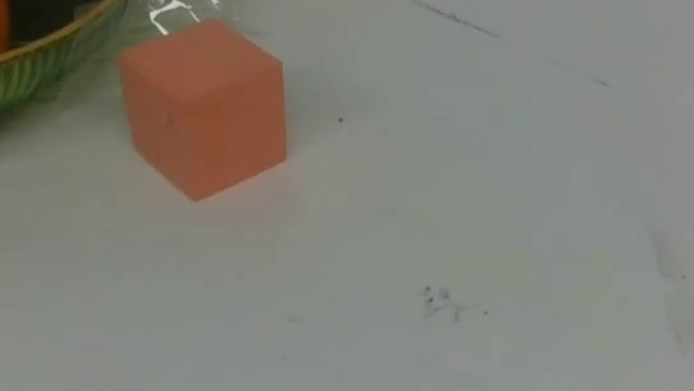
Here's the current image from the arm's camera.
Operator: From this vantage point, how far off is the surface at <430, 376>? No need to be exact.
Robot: 12 in
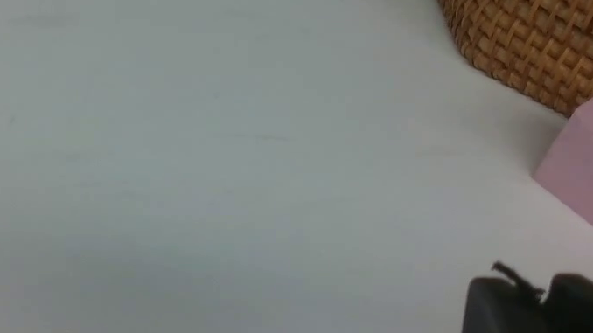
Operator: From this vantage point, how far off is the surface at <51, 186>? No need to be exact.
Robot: 10 in
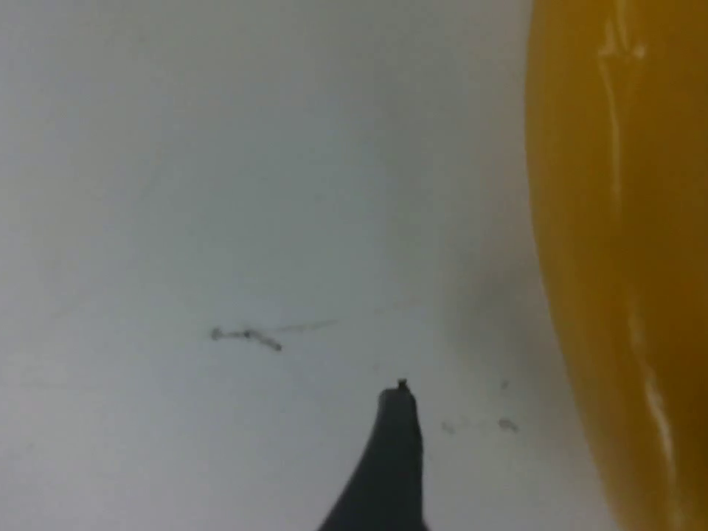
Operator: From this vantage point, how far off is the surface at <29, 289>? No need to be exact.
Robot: 6 in
